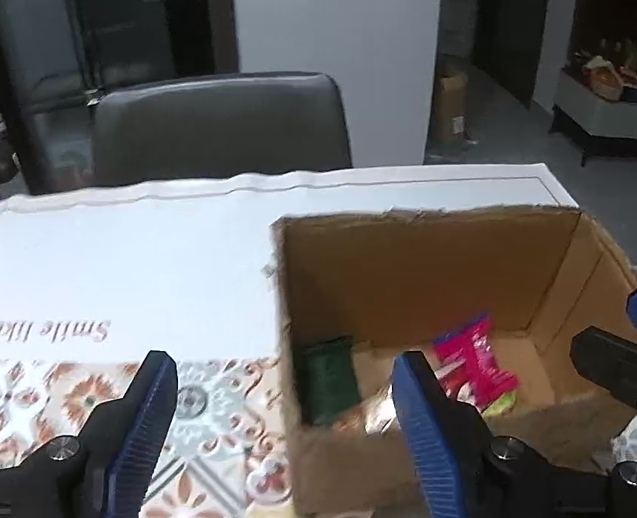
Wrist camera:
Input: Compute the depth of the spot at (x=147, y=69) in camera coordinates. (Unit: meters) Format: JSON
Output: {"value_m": 1.29}
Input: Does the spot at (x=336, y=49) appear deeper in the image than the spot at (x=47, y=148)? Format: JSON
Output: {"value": false}
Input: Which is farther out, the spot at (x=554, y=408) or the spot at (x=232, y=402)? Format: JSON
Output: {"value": "spot at (x=232, y=402)"}
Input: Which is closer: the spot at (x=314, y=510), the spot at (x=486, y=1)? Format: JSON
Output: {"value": "spot at (x=314, y=510)"}
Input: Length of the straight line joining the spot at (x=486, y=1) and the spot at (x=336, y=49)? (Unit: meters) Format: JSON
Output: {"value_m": 2.35}
